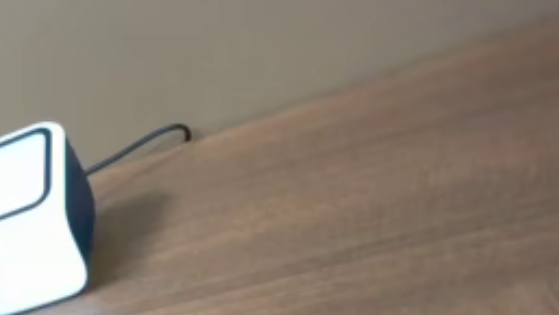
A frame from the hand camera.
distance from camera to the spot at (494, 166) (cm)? 44.4 centimetres.
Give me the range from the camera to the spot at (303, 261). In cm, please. 41.8 centimetres.
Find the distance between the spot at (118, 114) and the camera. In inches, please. 24.3 inches.
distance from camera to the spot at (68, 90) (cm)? 60.3 centimetres.
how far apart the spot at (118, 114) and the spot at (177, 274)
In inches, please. 8.6 inches.
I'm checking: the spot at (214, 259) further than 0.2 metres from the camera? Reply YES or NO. YES.
